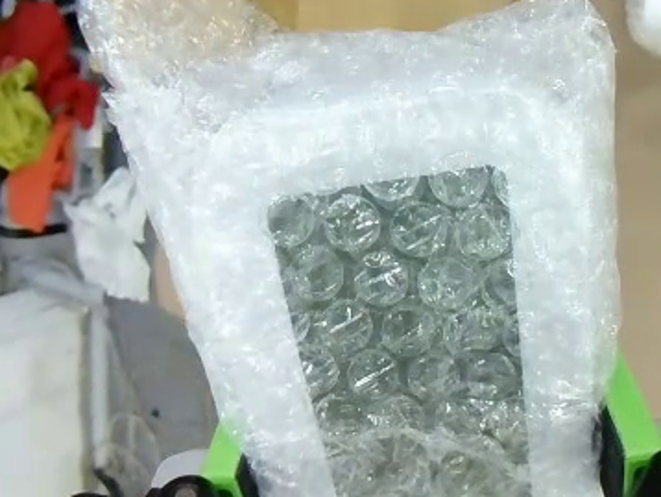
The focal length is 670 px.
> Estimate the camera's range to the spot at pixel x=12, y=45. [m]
1.478
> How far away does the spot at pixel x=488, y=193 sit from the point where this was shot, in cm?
10.2
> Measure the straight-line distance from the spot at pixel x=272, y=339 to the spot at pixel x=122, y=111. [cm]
4.5
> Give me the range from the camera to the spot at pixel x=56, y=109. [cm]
150.5
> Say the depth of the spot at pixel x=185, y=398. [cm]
170.9
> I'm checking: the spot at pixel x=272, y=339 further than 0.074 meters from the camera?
Yes
